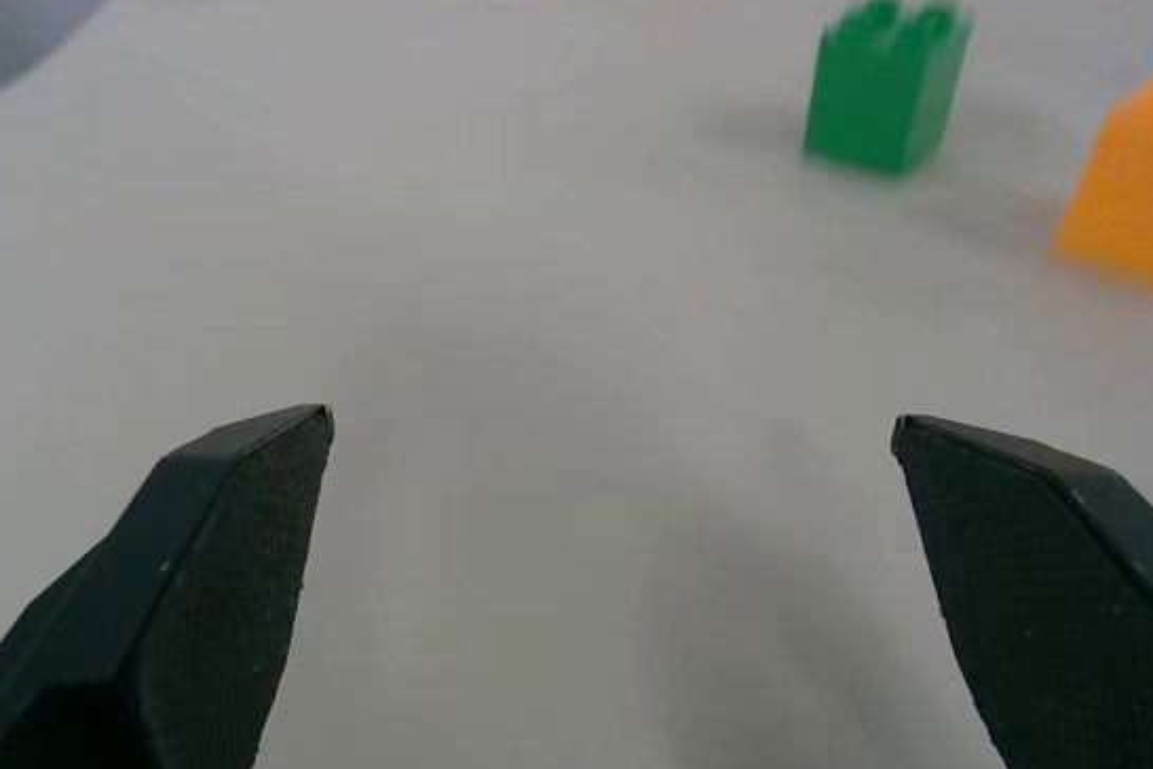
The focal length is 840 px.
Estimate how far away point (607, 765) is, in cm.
11.4
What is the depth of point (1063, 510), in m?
0.071
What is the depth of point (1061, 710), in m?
0.070
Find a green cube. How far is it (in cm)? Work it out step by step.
Pixel: (887, 68)
Edge pixels: (862, 165), (903, 8)
Size in pixels = √((903 − 862)² + (165 − 8)²) = 162 px
Actual size ≈ 4.5 cm
Distance from the camera = focal length × actual size / size in pixels = 840 × 4.5 / 162 = 23.3 cm
